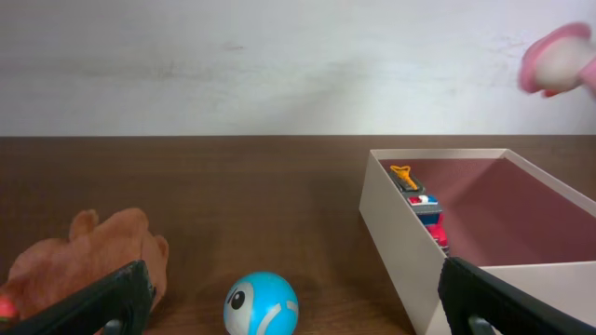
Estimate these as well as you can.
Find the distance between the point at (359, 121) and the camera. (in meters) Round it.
Approximately 0.63 m.
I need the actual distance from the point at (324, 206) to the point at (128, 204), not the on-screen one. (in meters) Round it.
Approximately 0.26 m.
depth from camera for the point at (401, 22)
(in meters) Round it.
Approximately 0.55 m.
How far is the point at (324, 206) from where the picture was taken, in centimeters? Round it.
Approximately 42 cm.
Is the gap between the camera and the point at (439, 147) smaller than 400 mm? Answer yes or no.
No.
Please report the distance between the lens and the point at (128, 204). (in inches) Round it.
Approximately 16 in.
